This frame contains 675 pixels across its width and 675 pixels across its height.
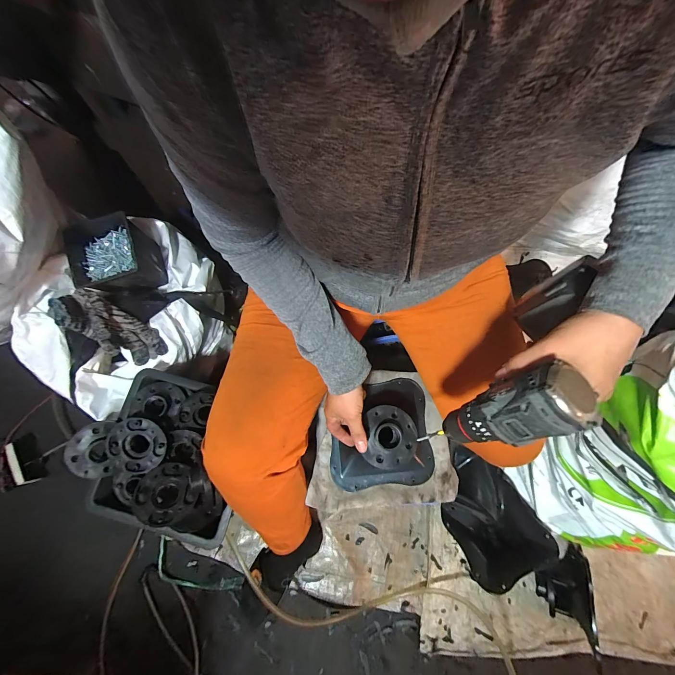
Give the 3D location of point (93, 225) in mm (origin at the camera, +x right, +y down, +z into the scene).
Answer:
(-523, -241, 640)

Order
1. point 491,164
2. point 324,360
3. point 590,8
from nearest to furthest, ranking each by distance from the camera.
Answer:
point 590,8
point 491,164
point 324,360

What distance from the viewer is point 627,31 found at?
0.463 ft

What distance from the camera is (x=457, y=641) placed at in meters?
0.666

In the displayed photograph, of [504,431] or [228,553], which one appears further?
[228,553]

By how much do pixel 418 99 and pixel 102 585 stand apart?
1.372 m

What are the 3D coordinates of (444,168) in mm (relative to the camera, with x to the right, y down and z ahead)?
(73, -116, 204)

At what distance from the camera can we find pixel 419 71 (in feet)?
0.515

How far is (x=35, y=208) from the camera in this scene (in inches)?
19.10

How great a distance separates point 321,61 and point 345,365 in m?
0.309

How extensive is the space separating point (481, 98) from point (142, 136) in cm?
80.4

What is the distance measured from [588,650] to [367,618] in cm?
49.4

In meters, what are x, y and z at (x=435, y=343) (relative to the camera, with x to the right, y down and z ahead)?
(0.162, 0.011, 0.494)

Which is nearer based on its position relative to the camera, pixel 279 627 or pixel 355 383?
pixel 355 383

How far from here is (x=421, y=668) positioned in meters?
0.655

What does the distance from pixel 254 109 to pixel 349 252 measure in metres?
0.123

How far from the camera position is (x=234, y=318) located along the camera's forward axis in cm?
83.3

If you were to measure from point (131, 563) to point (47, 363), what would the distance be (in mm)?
496

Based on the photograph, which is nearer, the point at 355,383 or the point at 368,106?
the point at 368,106

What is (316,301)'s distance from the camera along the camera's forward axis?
39.5 cm

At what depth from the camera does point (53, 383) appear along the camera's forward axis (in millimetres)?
609

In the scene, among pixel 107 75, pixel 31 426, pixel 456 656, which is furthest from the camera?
pixel 31 426

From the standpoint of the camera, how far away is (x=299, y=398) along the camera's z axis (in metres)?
0.424
